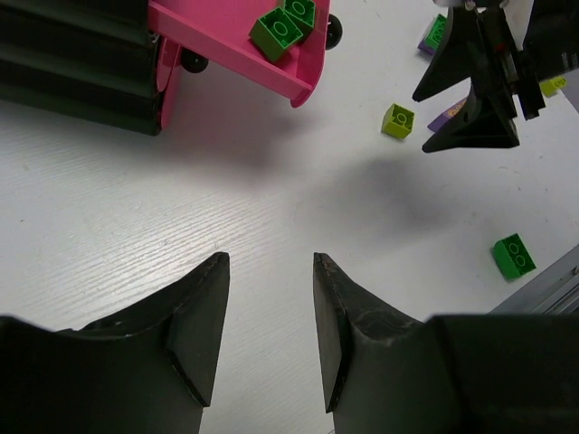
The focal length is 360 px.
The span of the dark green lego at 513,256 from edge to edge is 3.9 cm.
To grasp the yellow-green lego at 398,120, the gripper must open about 3.8 cm.
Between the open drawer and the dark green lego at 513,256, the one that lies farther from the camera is the dark green lego.
